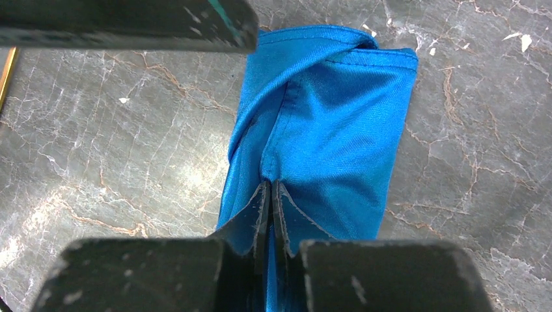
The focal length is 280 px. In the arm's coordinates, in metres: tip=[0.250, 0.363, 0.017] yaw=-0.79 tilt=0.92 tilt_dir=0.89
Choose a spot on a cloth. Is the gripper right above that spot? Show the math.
Cloth: pixel (327, 90)
Where the gripper would land: (274, 187)
Error right in the picture ≈ 0.029 m
Error up in the picture ≈ 0.050 m
Picture right, in the arm's axes = (cos(yaw), sin(yaw)) = (cos(-0.79), sin(-0.79)) = (0.704, -0.710)
Picture up, in the arm's axes = (-sin(yaw), cos(yaw)) = (0.710, 0.704)
Move = error right × picture right + error up × picture up = 0.029 × (0.704, -0.710) + 0.050 × (0.710, 0.704) = (0.056, 0.015) m
New position = tip + move = (0.250, 0.363) + (0.056, 0.015) = (0.306, 0.378) m
Distance to move = √(0.056² + 0.015²) = 0.058 m
Lined up (within 0.02 m)? 0.058 ≥ 0.02, so no
